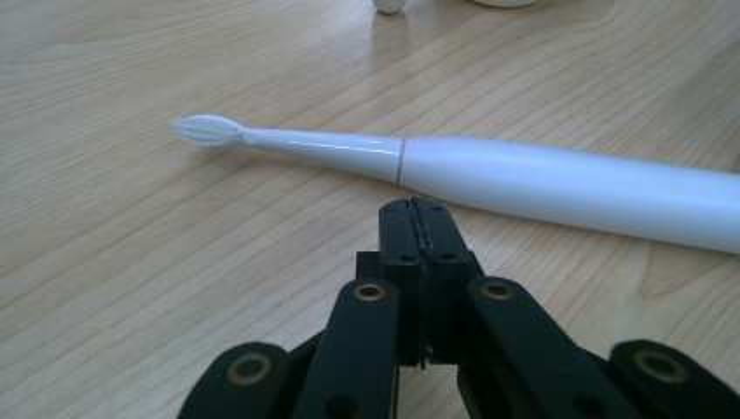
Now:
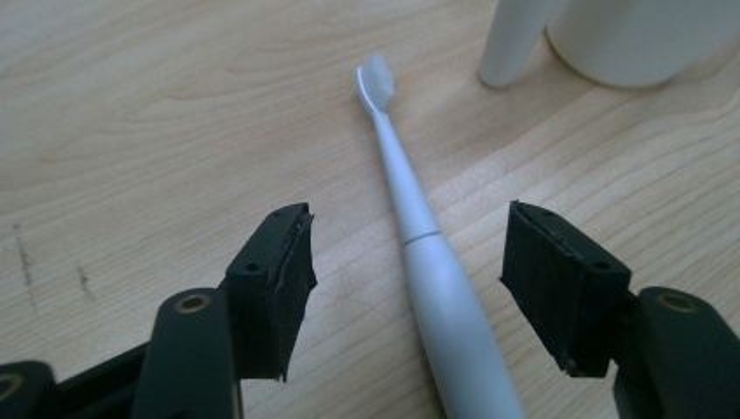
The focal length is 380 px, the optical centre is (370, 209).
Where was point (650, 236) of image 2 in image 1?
[550, 121]
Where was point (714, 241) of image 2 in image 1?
[612, 121]
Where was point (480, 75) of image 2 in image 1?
[377, 6]
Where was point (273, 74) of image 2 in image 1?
[175, 18]
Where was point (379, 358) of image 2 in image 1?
[272, 255]
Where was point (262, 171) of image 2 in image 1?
[156, 96]
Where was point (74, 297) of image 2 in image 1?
out of view
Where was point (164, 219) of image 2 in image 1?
[44, 144]
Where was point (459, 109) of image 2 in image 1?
[357, 33]
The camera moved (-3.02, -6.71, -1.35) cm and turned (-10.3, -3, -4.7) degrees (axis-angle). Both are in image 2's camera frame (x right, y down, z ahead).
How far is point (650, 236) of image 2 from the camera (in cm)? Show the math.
Same point in image 1: (550, 121)
Lens distortion: small
Corrected for the turn = (550, 121) rotated by (10.3, 3, 4.7) degrees = (597, 59)
Parallax in y = 59 - 236 = -177 px
Pixels from centre = 59 - 209 = -150 px
Depth = (focal length * move down - pixels from centre * move ahead) / parallax = (380 * (-6.71) - (-150) * (-1.35)) / (-177) = (-2549.8 - 202.5) / (-177) = -2752.3 / (-177) = 15.5 cm
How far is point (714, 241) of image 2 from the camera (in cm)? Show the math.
Same point in image 1: (612, 121)
Lens distortion: small
Corrected for the turn = (612, 121) rotated by (10.3, 3, 4.7) degrees = (666, 64)
Parallax in y = 64 - 241 = -177 px
Pixels from centre = 64 - 209 = -145 px
Depth = (focal length * move down - pixels from centre * move ahead) / parallax = (380 * (-6.71) - (-145) * (-1.35)) / (-177) = (-2549.8 - 195.75) / (-177) = -2745.55 / (-177) = 15.5 cm
